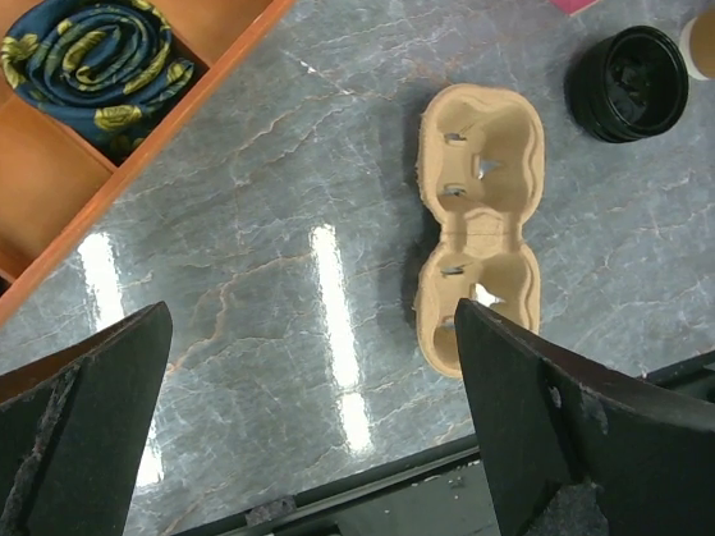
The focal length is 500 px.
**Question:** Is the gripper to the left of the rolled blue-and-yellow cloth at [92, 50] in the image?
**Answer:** No

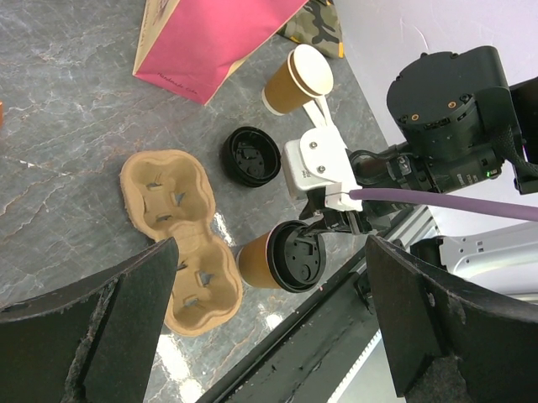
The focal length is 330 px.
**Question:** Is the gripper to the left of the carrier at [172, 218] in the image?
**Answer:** No

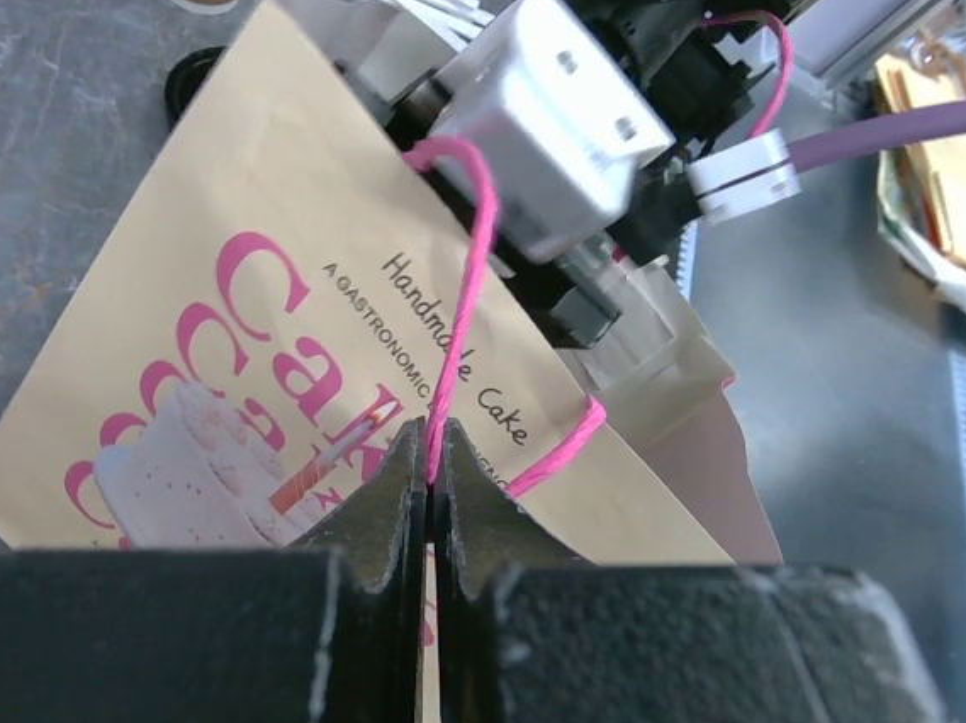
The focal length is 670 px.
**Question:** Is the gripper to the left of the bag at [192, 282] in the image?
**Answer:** No

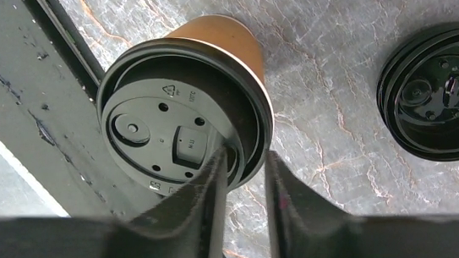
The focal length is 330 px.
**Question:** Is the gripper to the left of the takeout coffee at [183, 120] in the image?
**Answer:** No

